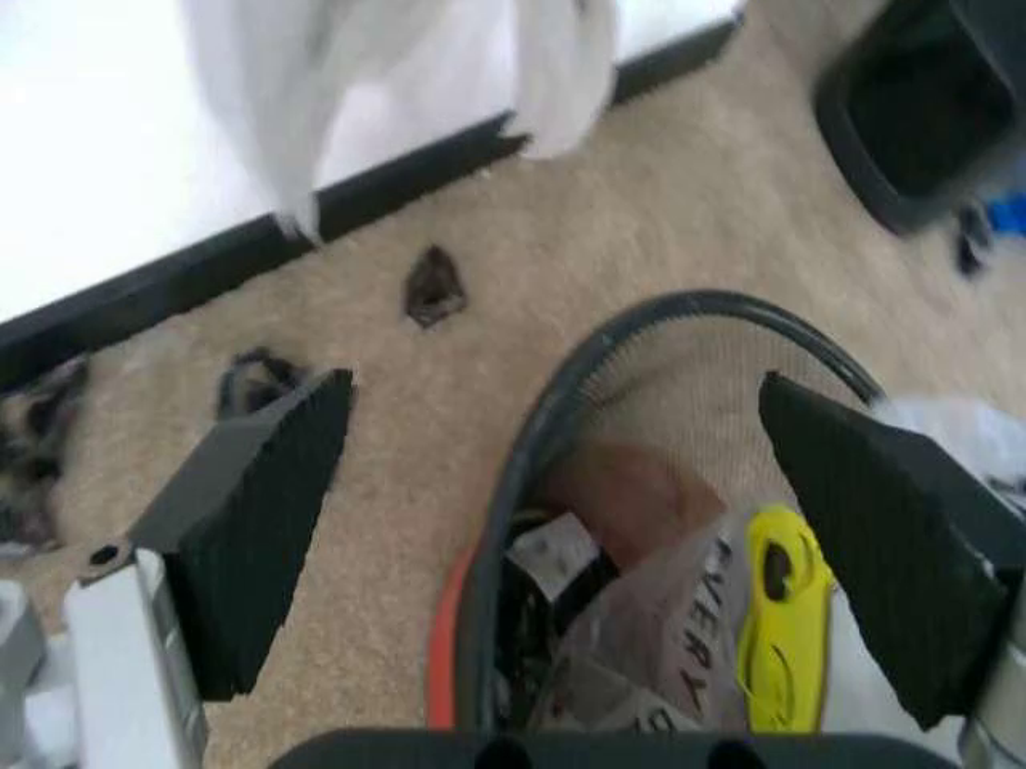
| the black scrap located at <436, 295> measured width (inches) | 2.1 |
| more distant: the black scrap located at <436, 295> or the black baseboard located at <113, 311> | black scrap |
